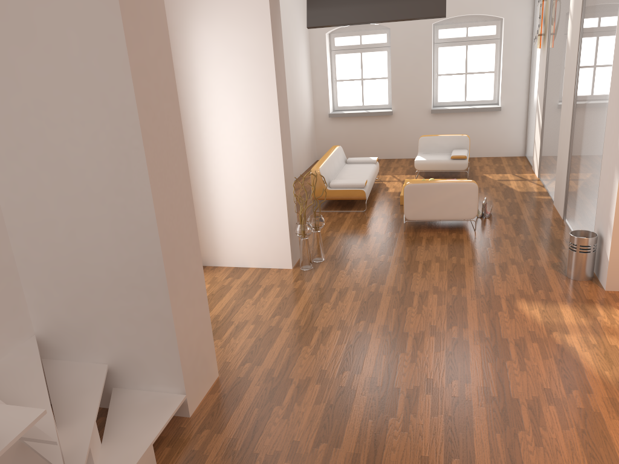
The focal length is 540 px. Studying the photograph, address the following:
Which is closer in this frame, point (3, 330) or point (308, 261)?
point (3, 330)

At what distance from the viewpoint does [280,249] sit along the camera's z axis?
604 cm

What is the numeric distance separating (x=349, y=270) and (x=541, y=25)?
552 centimetres

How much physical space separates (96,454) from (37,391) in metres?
0.51

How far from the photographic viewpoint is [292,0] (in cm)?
977

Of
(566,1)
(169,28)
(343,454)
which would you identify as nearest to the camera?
(343,454)

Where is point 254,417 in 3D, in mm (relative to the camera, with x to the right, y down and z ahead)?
(-378, 1270, 3664)

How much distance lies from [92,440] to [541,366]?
3.11 meters

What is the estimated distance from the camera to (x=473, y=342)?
436 cm

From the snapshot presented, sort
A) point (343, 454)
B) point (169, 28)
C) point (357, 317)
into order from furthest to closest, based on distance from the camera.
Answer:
1. point (169, 28)
2. point (357, 317)
3. point (343, 454)

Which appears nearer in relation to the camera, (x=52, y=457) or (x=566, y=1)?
(x=52, y=457)

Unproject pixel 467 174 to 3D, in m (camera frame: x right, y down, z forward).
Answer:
(2.72, -0.99, 9.24)

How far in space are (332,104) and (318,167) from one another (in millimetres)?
4056

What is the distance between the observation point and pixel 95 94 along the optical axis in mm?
3061

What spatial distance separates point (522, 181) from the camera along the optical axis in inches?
352

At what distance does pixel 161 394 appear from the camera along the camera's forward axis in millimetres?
3676

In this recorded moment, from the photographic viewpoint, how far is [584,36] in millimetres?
6084

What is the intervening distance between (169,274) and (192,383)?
2.82 ft

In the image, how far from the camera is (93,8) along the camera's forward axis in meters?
2.89

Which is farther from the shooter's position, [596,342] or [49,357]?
[596,342]

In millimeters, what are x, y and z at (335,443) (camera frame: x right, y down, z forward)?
(165, 1333, 3371)

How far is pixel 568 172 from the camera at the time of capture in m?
6.77

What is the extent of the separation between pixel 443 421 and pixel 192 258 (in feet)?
6.56
